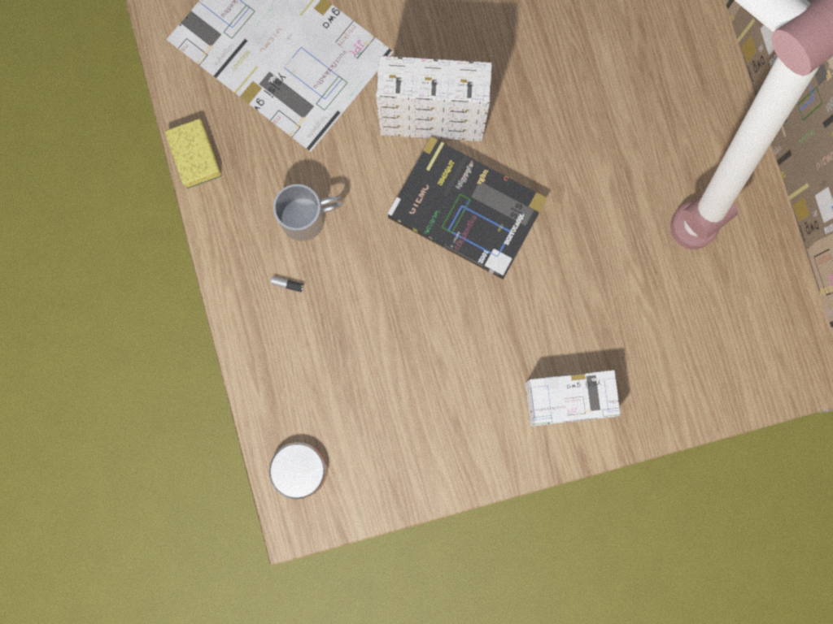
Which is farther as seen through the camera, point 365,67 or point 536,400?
point 365,67

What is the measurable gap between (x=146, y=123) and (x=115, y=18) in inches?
10.08

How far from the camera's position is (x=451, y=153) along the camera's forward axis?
178.7 centimetres

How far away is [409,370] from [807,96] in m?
0.706

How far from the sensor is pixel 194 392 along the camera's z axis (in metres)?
2.496

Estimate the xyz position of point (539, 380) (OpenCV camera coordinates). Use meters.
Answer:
(0.181, 0.101, 1.693)

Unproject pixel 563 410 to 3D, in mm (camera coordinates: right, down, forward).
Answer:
(215, 145, 1688)

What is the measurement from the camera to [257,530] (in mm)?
2459

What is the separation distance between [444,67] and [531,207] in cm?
27.5

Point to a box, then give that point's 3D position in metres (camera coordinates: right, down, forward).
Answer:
(433,97), at (0.023, -0.302, 1.622)

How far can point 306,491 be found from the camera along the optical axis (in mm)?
1719

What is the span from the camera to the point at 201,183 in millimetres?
1809

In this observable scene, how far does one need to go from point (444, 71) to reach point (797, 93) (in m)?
0.557

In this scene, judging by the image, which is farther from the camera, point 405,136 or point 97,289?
point 97,289

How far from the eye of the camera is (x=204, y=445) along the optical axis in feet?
8.142

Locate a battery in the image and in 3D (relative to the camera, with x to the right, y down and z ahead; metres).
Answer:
[287, 283], at (-0.199, -0.043, 1.779)

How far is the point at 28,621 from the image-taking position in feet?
7.994

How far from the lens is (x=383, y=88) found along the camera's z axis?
162.4cm

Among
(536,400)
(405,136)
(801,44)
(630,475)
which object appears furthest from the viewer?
(630,475)
